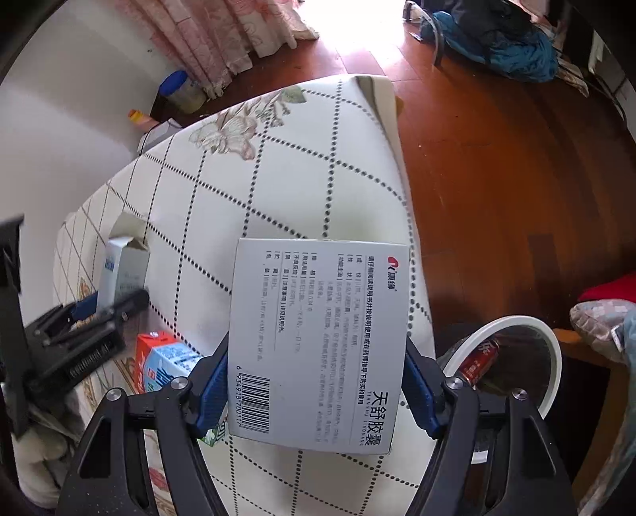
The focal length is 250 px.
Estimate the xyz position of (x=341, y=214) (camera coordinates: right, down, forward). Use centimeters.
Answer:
(1.6, -3.5, 15.1)

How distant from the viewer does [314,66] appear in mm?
686

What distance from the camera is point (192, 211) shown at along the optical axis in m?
0.177

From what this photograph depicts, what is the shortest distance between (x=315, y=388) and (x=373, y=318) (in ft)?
0.111

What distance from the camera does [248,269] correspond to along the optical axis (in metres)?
0.094

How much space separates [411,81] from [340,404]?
2.992 feet

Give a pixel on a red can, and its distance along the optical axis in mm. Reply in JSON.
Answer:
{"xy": [479, 359], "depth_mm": 387}

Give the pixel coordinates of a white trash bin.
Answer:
(553,357)

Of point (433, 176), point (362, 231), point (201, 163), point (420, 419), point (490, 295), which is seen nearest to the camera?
point (420, 419)

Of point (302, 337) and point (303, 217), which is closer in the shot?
point (302, 337)

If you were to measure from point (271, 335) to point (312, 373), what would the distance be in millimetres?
21

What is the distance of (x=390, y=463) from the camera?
0.127 m

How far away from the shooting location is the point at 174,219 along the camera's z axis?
18.1 centimetres

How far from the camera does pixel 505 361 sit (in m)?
0.382

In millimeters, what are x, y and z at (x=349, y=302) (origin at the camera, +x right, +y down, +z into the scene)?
(12, 12, 89)

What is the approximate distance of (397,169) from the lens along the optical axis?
0.166m

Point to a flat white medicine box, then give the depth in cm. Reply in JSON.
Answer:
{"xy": [318, 341], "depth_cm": 8.7}

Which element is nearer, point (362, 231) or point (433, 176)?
point (362, 231)

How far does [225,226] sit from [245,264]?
3.45 inches

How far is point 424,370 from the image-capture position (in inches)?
3.30
